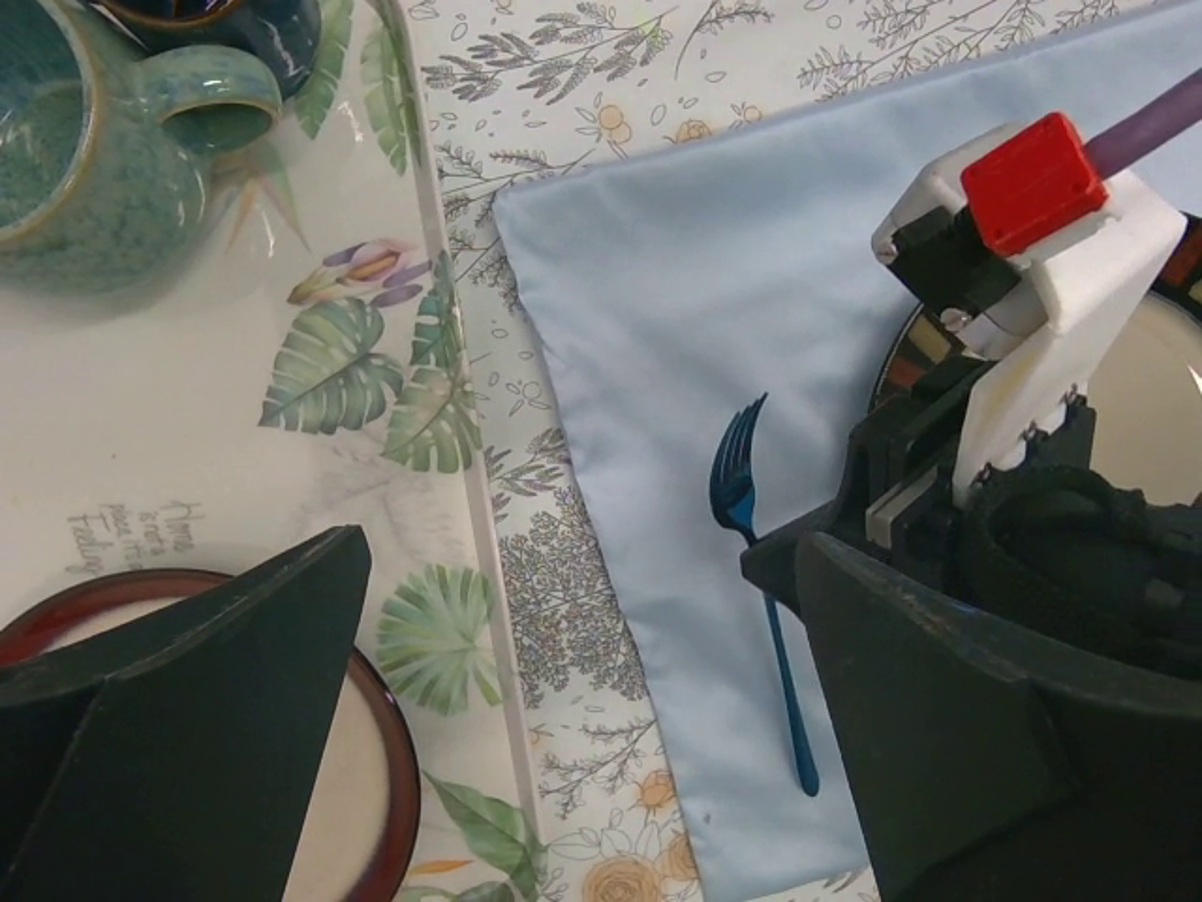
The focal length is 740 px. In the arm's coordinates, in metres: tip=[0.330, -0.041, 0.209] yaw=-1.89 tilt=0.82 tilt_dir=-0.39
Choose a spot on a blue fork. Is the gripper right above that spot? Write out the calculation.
Blue fork: pixel (733, 487)
Spot straight below the gripper: (551, 472)
Offset right in the image ~ 0.084 m
Offset up in the image ~ -0.006 m
Image right, in the arm's axes = (cos(yaw), sin(yaw)) = (cos(-1.89), sin(-1.89)) = (-0.314, -0.949)
Image up, in the arm's axes = (-sin(yaw), cos(yaw)) = (0.949, -0.314)
Move = offset right * image right + offset up * image up = 0.084 * (-0.314, -0.949) + (-0.006) * (0.949, -0.314) = (-0.032, -0.078) m
New position = tip + move = (0.330, -0.041) + (-0.032, -0.078) = (0.298, -0.119) m
Length of the move = sqrt((-0.032)**2 + (-0.078)**2) = 0.084 m
Lined up (within 0.02 m)? 0.084 >= 0.02, so no
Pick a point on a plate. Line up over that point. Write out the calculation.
Plate: pixel (361, 825)
Spot straight below the gripper: (551, 472)
Offset right in the image ~ -0.086 m
Offset up in the image ~ -0.161 m
Image right, in the arm's axes = (cos(yaw), sin(yaw)) = (cos(-1.89), sin(-1.89)) = (-0.314, -0.949)
Image up, in the arm's axes = (-sin(yaw), cos(yaw)) = (0.949, -0.314)
Move = offset right * image right + offset up * image up = -0.086 * (-0.314, -0.949) + (-0.161) * (0.949, -0.314) = (-0.126, 0.132) m
New position = tip + move = (0.330, -0.041) + (-0.126, 0.132) = (0.204, 0.091) m
Length of the move = sqrt((-0.126)**2 + 0.132**2) = 0.182 m
Lined up before moving (within 0.02 m)? 0.182 >= 0.02, so no
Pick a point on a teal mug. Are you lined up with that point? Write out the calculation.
Teal mug: pixel (115, 132)
Spot straight below the gripper: (551, 472)
Offset right in the image ~ -0.144 m
Offset up in the image ~ 0.117 m
Image right, in the arm's axes = (cos(yaw), sin(yaw)) = (cos(-1.89), sin(-1.89)) = (-0.314, -0.949)
Image up, in the arm's axes = (-sin(yaw), cos(yaw)) = (0.949, -0.314)
Move = offset right * image right + offset up * image up = -0.144 * (-0.314, -0.949) + 0.117 * (0.949, -0.314) = (0.156, 0.100) m
New position = tip + move = (0.330, -0.041) + (0.156, 0.100) = (0.486, 0.059) m
Length of the move = sqrt(0.156**2 + 0.100**2) = 0.185 m
Lined up (within 0.02 m)? 0.185 >= 0.02, so no
